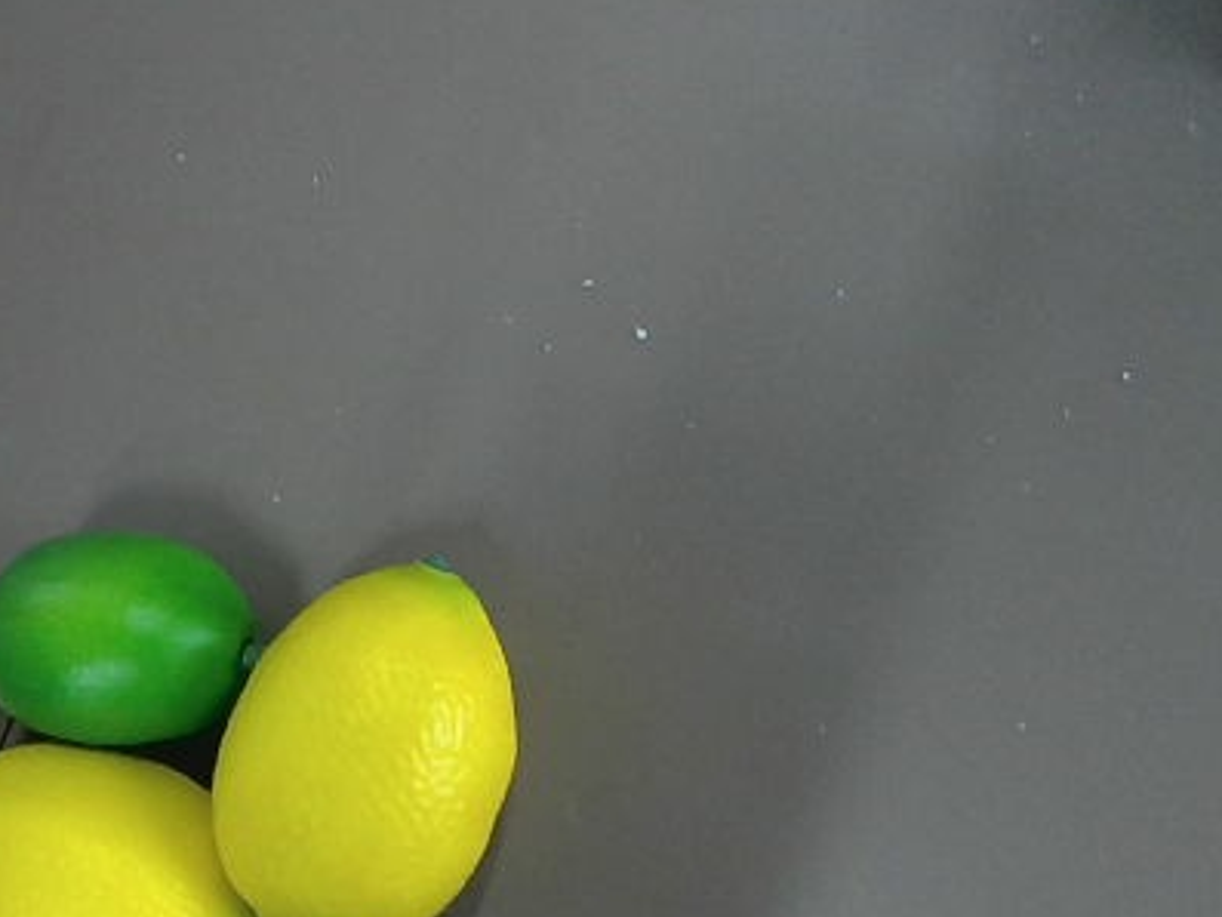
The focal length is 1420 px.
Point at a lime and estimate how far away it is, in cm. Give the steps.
Position in the image: (115, 635)
Opposite edges: (115, 533), (115, 746)
Apparent span = 746 - 533 = 213 px
Physical span ≈ 5.1 cm
Depth = focal length * physical span / apparent span = 1420 * 5.1 / 213 = 34.0 cm
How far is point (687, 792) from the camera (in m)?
0.35
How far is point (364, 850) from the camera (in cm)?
30.8
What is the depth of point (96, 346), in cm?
40.0
